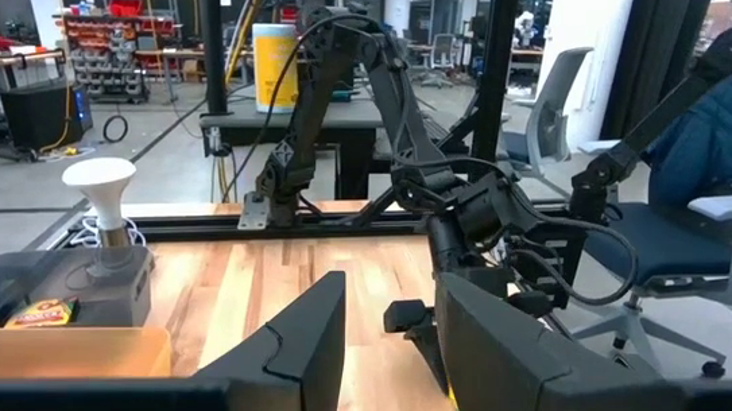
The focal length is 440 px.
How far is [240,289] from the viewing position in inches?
24.94

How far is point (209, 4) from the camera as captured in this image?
97.3 centimetres

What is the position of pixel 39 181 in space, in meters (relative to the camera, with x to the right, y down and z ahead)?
(-2.633, -0.196, 3.410)

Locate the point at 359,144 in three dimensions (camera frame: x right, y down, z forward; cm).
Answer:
(-1.7, -15.1, 109.3)

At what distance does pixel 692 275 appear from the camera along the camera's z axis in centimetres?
130.5

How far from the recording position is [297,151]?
0.730 m

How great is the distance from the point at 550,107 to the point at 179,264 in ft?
7.446

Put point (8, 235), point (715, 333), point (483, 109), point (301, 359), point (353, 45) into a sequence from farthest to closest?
point (8, 235) > point (715, 333) > point (483, 109) > point (353, 45) > point (301, 359)

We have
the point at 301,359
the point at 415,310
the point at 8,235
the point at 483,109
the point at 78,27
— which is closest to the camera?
the point at 301,359

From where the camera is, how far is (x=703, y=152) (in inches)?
59.55

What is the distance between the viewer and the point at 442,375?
1.516 feet

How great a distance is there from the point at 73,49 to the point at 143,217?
4.854 metres

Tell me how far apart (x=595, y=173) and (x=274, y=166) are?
58.3 centimetres

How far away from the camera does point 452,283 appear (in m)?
0.098

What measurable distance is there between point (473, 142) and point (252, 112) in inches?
23.09

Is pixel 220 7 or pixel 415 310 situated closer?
pixel 415 310

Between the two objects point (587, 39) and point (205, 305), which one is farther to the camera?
point (587, 39)

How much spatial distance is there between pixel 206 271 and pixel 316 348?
2.171 feet

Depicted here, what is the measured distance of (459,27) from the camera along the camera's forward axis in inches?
186.79

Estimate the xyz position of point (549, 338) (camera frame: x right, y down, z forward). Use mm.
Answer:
(30, 22, 71)

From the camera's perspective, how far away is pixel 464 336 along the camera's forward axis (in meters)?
0.086

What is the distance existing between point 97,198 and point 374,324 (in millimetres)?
411

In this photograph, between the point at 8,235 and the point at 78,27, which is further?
the point at 78,27
